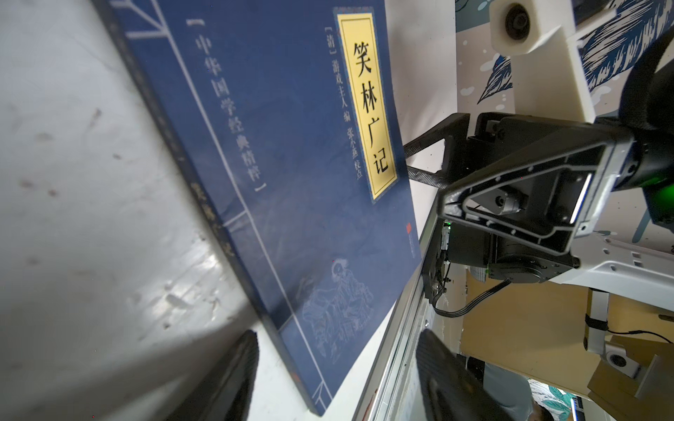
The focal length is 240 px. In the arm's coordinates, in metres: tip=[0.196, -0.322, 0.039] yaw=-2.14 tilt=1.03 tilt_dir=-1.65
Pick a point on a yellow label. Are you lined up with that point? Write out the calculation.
Yellow label: pixel (368, 109)
Where the gripper would land if it went straight down: (293, 325)
Gap right in the image ≈ 0.051 m
Gap up in the image ≈ 0.100 m
Image right, in the arm's axes = (cos(yaw), sin(yaw)) = (cos(-2.14), sin(-2.14)) = (-0.539, -0.842)
Image up, in the arm's axes = (-sin(yaw), cos(yaw)) = (0.842, -0.539)
Move = gap right × image right + gap up × image up = 0.051 × (-0.539, -0.842) + 0.100 × (0.842, -0.539) = (0.057, -0.097) m
Target = tip + move = (0.196, -0.322) + (0.057, -0.097) = (0.253, -0.419) m
Length of the move = √(0.057² + (-0.097)²) = 0.113 m
Lined up (within 0.02 m)? 0.113 ≥ 0.02, so no
